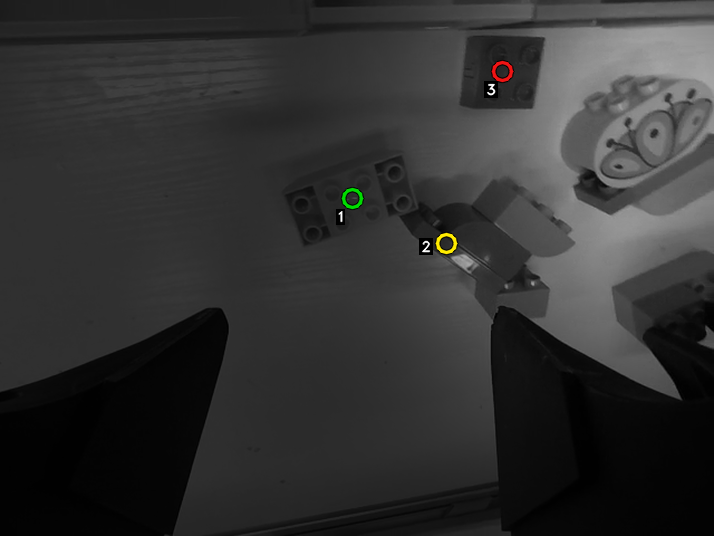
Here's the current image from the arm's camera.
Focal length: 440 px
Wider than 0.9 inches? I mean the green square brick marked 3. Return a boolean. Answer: True
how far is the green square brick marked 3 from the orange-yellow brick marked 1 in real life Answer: I get 3.6 inches.
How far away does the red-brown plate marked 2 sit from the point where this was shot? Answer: Estimated at 8.8 inches.
